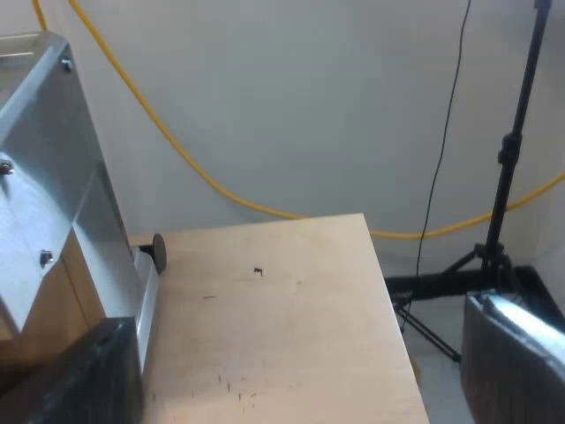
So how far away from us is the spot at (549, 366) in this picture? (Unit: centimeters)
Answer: 8 centimeters.
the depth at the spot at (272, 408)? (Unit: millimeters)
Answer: 541 millimeters.
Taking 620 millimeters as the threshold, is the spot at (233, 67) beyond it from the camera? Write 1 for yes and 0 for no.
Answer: 1
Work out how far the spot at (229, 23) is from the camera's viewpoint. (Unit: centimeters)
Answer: 103 centimeters.
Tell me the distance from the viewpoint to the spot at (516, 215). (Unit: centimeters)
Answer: 147 centimeters.
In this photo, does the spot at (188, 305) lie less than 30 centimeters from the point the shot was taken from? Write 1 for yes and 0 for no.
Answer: 0
